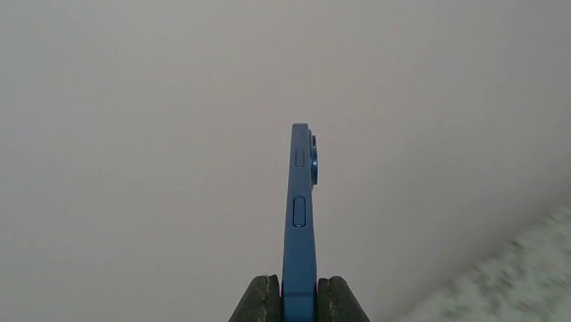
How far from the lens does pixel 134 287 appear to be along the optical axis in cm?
46.8

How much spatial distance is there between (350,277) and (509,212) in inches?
7.09

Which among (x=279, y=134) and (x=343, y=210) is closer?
(x=279, y=134)

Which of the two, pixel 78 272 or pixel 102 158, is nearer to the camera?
pixel 102 158

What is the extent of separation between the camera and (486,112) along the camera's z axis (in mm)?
400

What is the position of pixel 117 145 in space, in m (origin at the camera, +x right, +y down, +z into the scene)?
(-0.157, -0.015, 0.400)

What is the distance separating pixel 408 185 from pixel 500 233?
0.399 feet

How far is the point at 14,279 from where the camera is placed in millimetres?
458

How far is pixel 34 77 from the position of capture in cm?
37.3

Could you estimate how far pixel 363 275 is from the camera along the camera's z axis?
47.2 cm

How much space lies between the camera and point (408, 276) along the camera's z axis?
0.475m

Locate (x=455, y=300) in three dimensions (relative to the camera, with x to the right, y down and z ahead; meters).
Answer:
(0.177, 0.145, 0.446)

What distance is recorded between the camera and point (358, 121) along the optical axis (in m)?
0.399

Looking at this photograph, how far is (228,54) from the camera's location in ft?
1.212

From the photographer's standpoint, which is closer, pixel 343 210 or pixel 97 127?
pixel 97 127

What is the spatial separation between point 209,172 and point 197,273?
121mm

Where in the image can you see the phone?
(299,214)

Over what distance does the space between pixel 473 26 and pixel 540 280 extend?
0.241m
